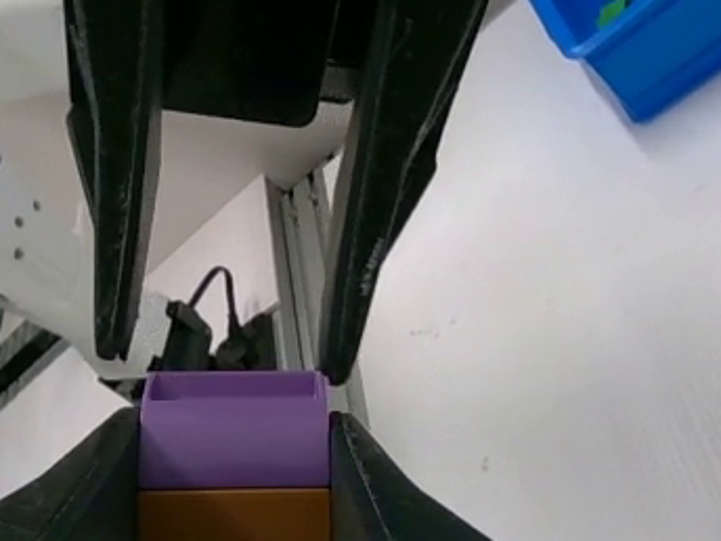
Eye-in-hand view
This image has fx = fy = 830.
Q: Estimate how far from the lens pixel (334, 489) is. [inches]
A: Maybe 4.9 in.
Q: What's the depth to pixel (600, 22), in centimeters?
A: Its depth is about 60.8 cm.
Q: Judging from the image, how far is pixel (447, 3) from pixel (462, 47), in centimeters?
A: Somewhere around 0.8 cm.
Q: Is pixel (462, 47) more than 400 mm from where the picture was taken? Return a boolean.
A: False
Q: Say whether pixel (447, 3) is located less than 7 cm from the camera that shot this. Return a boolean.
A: False
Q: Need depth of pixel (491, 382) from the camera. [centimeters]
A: It's roughly 56.1 cm from the lens.
